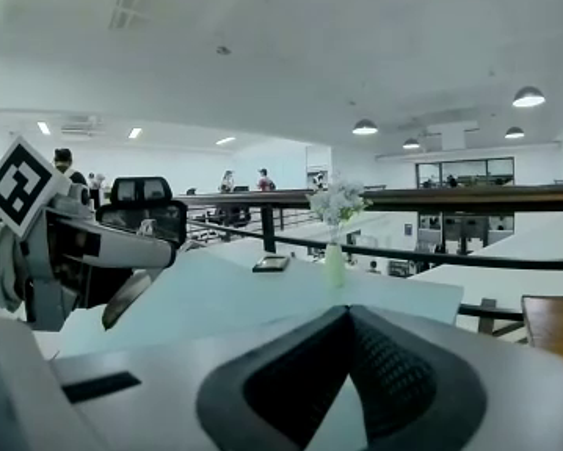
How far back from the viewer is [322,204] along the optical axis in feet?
1.915

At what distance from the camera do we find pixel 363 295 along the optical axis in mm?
614

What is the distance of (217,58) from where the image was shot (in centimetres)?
276.9

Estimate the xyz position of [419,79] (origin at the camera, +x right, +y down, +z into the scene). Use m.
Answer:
(2.312, -2.591, 3.166)

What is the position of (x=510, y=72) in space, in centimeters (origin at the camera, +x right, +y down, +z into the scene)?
(365.5, -251.1, 218.6)

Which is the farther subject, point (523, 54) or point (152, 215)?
point (523, 54)

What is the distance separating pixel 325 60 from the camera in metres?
3.013

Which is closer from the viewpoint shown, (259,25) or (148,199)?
(148,199)

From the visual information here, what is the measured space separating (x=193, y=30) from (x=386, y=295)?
3.312 metres

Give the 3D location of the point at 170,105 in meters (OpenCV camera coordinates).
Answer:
(-1.778, -1.724, 3.364)

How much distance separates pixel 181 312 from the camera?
2.175ft

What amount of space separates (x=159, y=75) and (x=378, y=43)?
3.097 metres

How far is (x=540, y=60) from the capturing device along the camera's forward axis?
1.646 metres

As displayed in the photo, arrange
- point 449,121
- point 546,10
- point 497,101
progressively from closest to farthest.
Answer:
point 546,10
point 497,101
point 449,121

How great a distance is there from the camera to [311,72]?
129.49 inches

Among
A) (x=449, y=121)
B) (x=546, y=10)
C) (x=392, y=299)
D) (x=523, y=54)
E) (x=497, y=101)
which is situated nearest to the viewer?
(x=392, y=299)

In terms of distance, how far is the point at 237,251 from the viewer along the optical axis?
125.0 cm

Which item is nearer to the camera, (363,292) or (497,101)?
(363,292)

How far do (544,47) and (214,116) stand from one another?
5.465m

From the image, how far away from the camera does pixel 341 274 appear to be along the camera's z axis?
66.9 centimetres

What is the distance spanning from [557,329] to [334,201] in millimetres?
580

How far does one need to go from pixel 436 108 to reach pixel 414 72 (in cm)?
143.1

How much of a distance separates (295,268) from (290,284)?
0.463 ft
